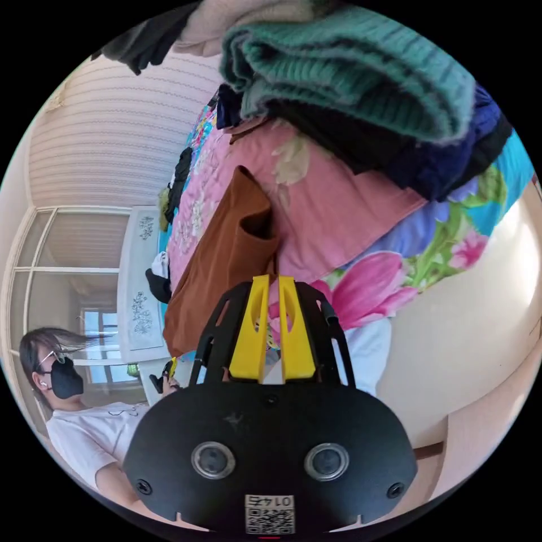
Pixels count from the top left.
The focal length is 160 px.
Query: When you look at this photo, can you tell me which of the two, the point at (132,317) or the point at (231,226), is positioned farther away from the camera that took it?
Result: point at (132,317)
Query: Depth reading at the point at (365,310), in cm?
Result: 14
Query: The point at (341,188): more than 28 cm from the lens or not?
Result: No
Query: From the camera's point of view, is the point at (142,313) more than 40 cm away?
Result: Yes
Query: How far from the camera would you say the point at (309,344) is, in cm?
Result: 7
Query: Now find how far the point at (231,226) is from the point at (365,310). Measure in cm.
Result: 23
Query: How much distance separates the camera from the point at (144,370), in cm?
Result: 92
